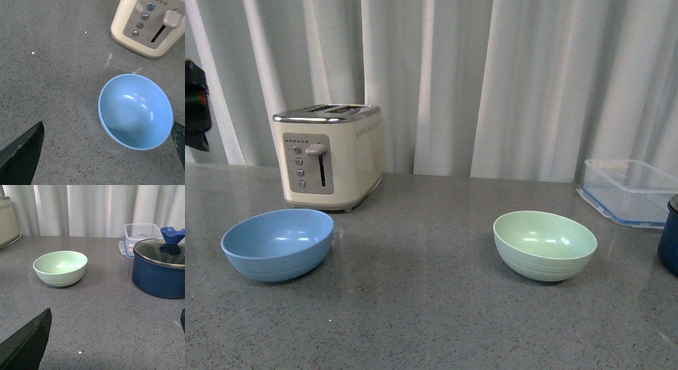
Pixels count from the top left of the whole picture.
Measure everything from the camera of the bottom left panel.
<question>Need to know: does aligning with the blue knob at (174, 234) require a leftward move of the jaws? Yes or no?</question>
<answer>no</answer>
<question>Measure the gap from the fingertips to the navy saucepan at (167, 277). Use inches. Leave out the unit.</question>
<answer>10.2</answer>
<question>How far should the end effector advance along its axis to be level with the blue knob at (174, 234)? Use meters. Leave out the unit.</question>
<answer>0.265</answer>
